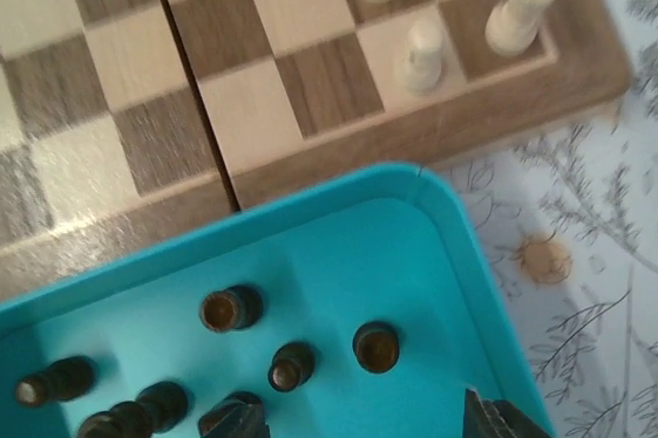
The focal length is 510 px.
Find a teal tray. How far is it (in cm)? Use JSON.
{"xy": [355, 253], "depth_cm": 19.1}
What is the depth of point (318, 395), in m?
0.187
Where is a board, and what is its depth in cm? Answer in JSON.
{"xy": [290, 43], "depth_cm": 17.3}
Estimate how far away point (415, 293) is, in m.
0.190
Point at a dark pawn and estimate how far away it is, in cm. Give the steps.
Position in the image: (62, 382)
Edge pixels: (14, 397), (94, 370)
Size in the image = sqrt((94 - 14)**2 + (397 - 370)**2) = 84 px
Real size ~ 2.8 cm
Depth = focal length * real size / size in the image = 510 * 2.8 / 84 = 17.0 cm
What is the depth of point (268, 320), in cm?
18.9
